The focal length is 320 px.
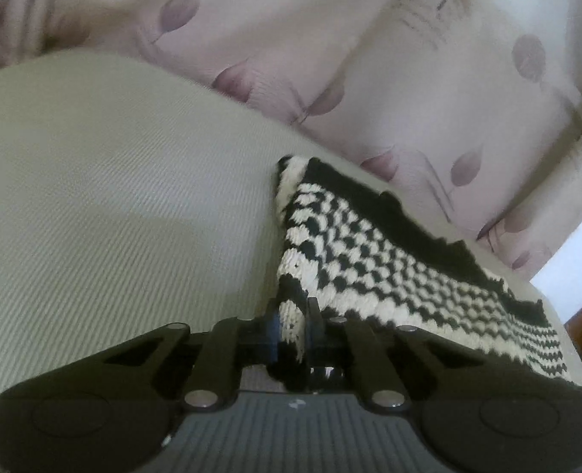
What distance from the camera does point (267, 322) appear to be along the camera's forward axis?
0.104 meters

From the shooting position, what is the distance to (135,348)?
0.079 metres

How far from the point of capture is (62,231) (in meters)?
0.141

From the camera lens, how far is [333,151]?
1.484 feet

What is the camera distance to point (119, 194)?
0.182 metres

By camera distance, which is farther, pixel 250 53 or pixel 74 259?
pixel 250 53

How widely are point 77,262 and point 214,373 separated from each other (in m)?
0.113

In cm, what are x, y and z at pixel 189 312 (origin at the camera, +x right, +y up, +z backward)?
(-5.1, -3.8, -15.1)

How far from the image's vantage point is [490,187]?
1.589 feet

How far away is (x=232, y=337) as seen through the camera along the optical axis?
8.9cm

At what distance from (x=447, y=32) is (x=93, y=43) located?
50.4 cm

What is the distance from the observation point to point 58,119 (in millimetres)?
200

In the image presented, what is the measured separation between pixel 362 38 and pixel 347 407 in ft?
1.399

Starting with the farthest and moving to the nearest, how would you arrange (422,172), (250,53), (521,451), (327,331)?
1. (422,172)
2. (250,53)
3. (327,331)
4. (521,451)

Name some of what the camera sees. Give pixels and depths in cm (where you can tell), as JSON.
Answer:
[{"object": "pale green cushion", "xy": [107, 200], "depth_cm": 17.3}, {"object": "black-and-white knitted garment", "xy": [385, 253]}]

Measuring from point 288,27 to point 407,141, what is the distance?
23.9 centimetres

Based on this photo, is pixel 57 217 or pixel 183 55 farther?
pixel 183 55

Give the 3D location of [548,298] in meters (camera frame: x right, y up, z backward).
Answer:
(0.722, -0.180, -0.668)
